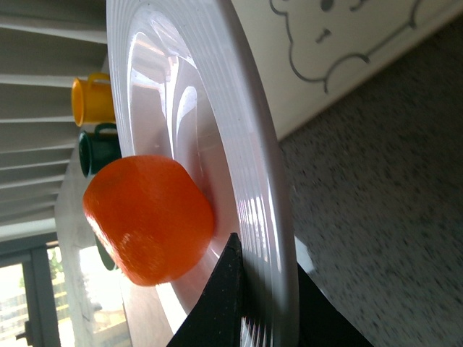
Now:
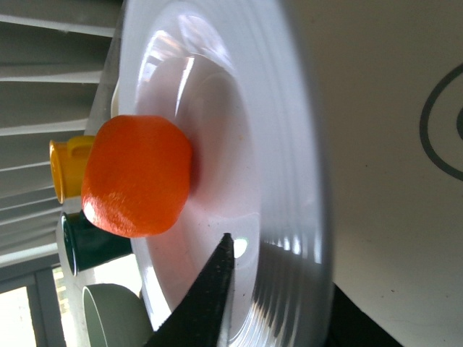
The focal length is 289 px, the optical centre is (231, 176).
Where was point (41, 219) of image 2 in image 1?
[42, 188]
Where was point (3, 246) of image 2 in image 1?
[5, 217]
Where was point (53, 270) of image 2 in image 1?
[48, 250]
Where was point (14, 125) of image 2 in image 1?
[37, 75]
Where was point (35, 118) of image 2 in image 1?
[53, 71]
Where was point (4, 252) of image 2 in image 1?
[5, 224]
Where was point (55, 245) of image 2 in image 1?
[52, 222]
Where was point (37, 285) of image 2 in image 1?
[33, 262]
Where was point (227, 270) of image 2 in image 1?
on the gripper
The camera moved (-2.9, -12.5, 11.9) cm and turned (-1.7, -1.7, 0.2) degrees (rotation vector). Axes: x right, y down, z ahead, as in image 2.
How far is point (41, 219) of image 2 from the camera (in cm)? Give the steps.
Match in image 1: (42, 188)
Lens distortion: small
With the camera's turn undone = (42, 188) rotated by (1.7, 1.7, -0.2) degrees = (54, 180)
Shift in y = 180 − 219 = -39 px
Pixels from centre = 180 − 176 = 4 px
Depth = (focal length × move down − pixels from centre × move ahead) ÷ shift = (289 × (-12.5) − 4 × 11.9) ÷ (-39) = (-3612.5 − 47.6) ÷ (-39) = -3660.1 ÷ (-39) = 93.8 cm
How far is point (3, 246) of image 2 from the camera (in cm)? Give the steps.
Match in image 1: (5, 217)
Lens distortion: small
With the camera's turn undone = (5, 217) rotated by (1.7, 1.7, -0.2) degrees = (19, 208)
Shift in y = 208 − 246 = -38 px
Pixels from centre = 208 − 176 = 32 px
Depth = (focal length × move down − pixels from centre × move ahead) ÷ shift = (289 × (-12.5) − 32 × 11.9) ÷ (-38) = (-3612.5 − 380.8) ÷ (-38) = -3993.3 ÷ (-38) = 105.1 cm
